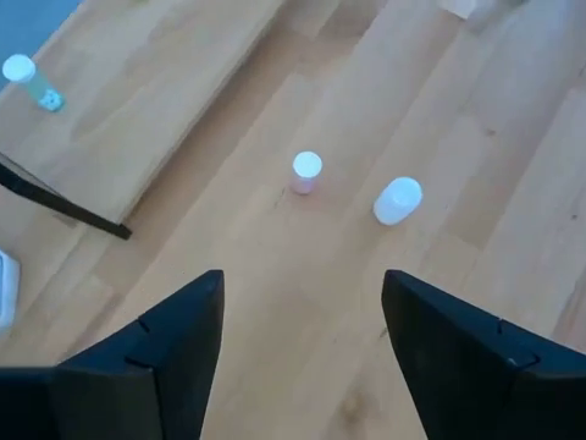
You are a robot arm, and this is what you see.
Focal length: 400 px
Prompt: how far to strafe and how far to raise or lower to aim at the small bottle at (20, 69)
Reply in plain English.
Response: Move 0.236 meters to the left and 0.066 meters up.

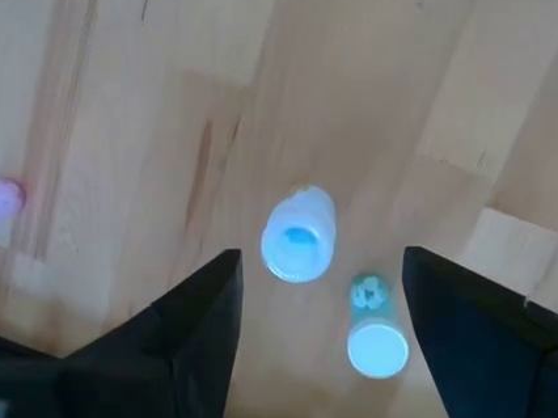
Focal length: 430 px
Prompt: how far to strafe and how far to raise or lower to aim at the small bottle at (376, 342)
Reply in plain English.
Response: Move 0.028 meters to the right and 0.071 meters down.

